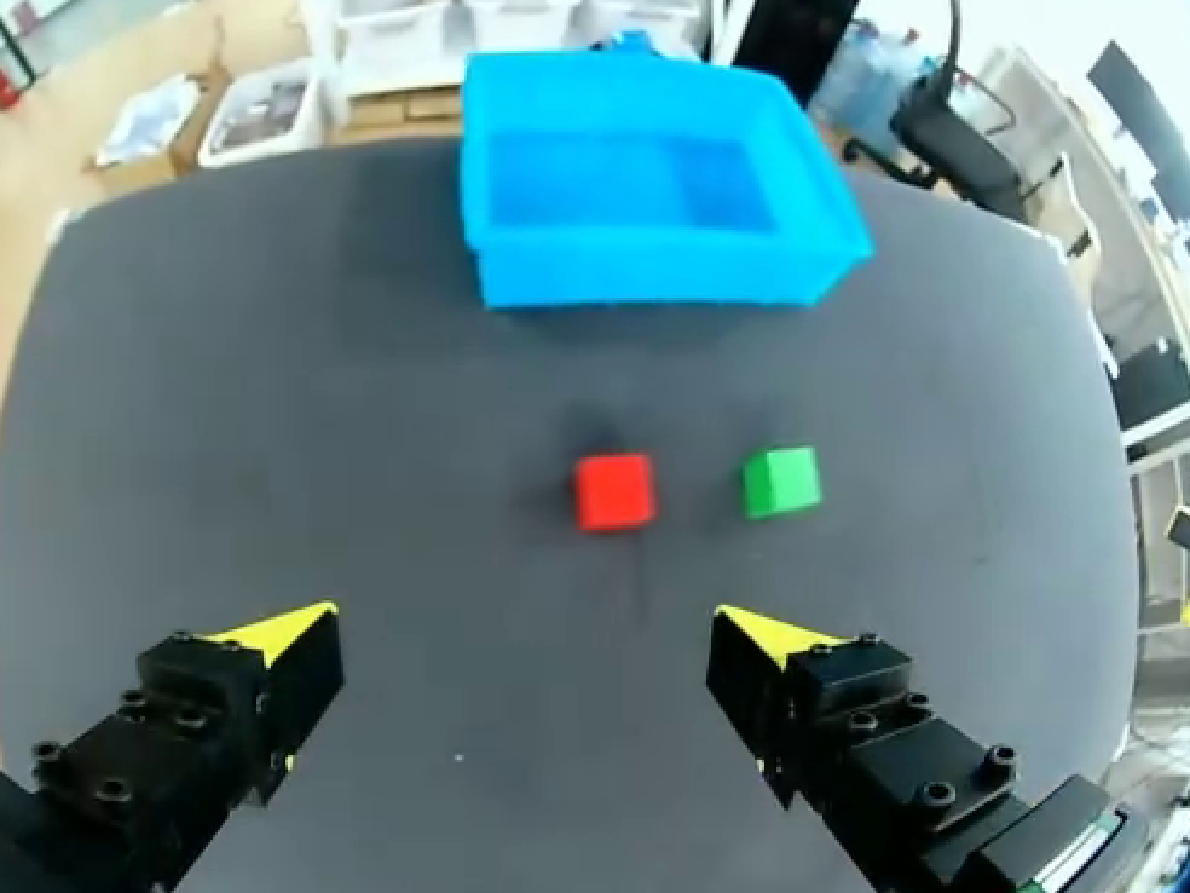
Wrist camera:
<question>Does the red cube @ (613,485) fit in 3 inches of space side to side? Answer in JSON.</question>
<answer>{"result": true}</answer>
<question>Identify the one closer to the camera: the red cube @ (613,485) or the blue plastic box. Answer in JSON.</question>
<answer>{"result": "red cube"}</answer>
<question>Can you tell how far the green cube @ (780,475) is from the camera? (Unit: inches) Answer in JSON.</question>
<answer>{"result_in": 9.3}</answer>
